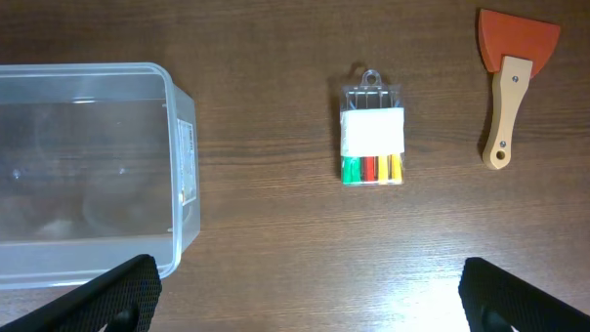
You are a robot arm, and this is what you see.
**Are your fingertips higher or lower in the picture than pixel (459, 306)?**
higher

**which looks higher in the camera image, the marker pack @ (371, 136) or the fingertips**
the marker pack @ (371, 136)

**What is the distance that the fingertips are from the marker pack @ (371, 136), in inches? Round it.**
10 in

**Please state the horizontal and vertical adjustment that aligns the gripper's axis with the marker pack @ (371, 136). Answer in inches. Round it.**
right 3 in, then down 2 in

